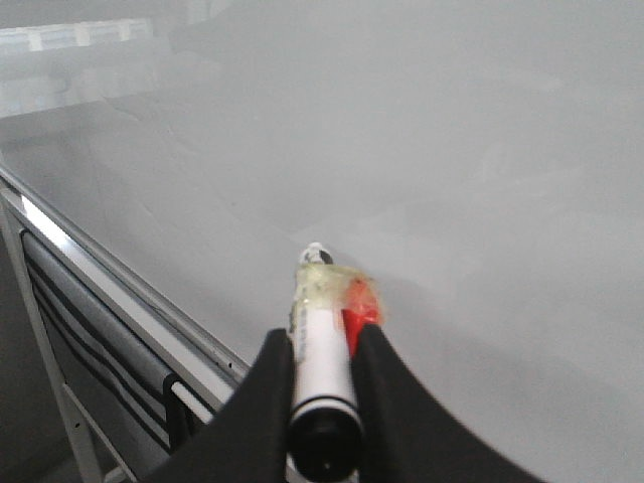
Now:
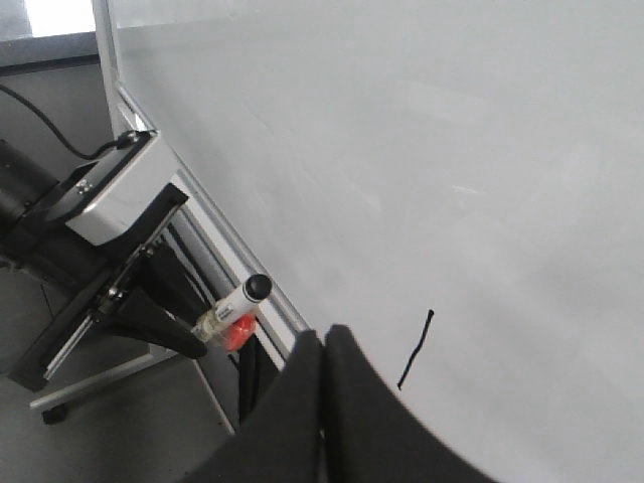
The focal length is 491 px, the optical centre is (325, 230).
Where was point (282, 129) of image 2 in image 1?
[152, 112]
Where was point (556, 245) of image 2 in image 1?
[449, 63]
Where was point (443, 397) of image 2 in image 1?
hidden
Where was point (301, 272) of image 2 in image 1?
[206, 279]
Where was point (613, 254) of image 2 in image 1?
[511, 35]
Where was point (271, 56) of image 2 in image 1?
[126, 36]
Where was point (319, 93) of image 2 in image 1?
[177, 44]
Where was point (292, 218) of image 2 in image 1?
[183, 216]
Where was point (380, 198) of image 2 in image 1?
[261, 129]
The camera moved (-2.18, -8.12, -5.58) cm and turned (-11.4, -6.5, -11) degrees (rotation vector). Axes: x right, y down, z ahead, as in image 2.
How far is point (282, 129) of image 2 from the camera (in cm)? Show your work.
In image 1: (152, 112)
Lens distortion: small
With the camera's turn undone = (152, 112) rotated by (11.4, 6.5, 11) degrees = (238, -20)
Parallax in y = -20 - 129 = -149 px
Pixels from centre = -20 - 230 = -250 px
Depth = (focal length * move down - pixels from centre * move ahead) / parallax = (491 * (-8.12) - (-250) * (-5.58)) / (-149) = (-3986.92 - 1395) / (-149) = -5381.92 / (-149) = 36.1 cm
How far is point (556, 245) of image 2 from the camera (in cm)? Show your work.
In image 1: (449, 63)
Lens distortion: small
With the camera's turn undone = (449, 63) rotated by (11.4, 6.5, 11) degrees = (569, -28)
Parallax in y = -28 - 245 = -273 px
Pixels from centre = -28 - 230 = -258 px
Depth = (focal length * move down - pixels from centre * move ahead) / parallax = (491 * (-8.12) - (-258) * (-5.58)) / (-273) = (-3986.92 - 1439.64) / (-273) = -5426.56 / (-273) = 19.9 cm
